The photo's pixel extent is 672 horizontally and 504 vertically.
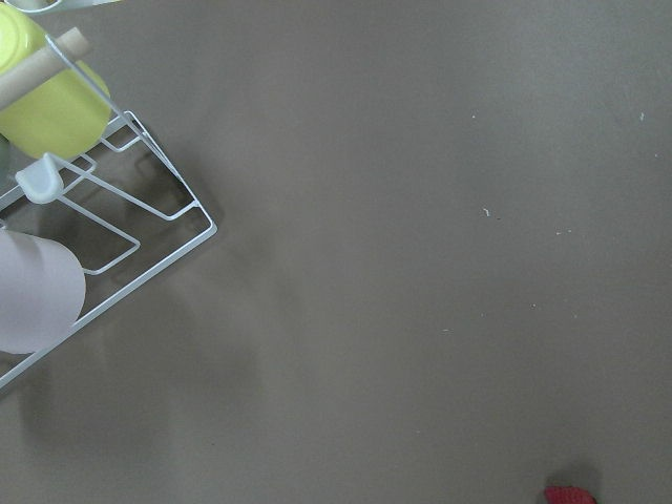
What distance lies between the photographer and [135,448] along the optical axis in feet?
1.22

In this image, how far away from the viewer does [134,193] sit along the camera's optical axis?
16.39 inches

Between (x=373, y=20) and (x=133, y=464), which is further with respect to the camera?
(x=373, y=20)

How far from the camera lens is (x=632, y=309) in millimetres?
388

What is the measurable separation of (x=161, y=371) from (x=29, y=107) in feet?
0.68

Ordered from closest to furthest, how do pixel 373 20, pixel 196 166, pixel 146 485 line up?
pixel 146 485
pixel 196 166
pixel 373 20

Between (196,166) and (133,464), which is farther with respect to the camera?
(196,166)

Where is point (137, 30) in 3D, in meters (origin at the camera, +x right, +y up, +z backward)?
(-0.185, 0.207, -0.451)

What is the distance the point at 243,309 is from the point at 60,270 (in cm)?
13.8

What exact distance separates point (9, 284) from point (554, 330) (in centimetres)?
37.2

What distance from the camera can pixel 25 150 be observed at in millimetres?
328

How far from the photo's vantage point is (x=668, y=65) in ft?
1.42

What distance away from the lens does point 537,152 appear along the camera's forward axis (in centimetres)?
41.8

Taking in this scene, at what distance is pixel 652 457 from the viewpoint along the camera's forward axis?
36.4 cm

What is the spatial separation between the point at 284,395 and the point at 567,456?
21.8 centimetres

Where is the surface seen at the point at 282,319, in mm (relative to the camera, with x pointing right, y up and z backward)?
(-43, -52, -391)

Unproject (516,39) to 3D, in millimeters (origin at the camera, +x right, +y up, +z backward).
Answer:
(163, 195, -442)

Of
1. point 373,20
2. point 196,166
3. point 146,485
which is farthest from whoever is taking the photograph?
point 373,20

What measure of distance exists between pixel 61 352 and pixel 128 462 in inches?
4.05

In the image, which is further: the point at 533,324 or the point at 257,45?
the point at 257,45

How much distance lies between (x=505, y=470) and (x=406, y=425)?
0.260ft

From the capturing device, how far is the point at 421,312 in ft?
1.28

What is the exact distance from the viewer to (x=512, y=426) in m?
0.37
